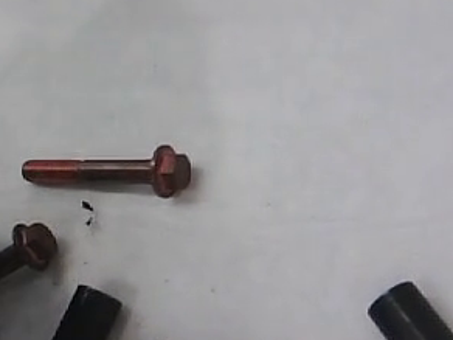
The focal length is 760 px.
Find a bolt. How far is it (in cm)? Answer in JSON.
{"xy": [166, 171], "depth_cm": 28.0}
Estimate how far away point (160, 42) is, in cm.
32.0
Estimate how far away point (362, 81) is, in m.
0.28
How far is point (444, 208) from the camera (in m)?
0.26
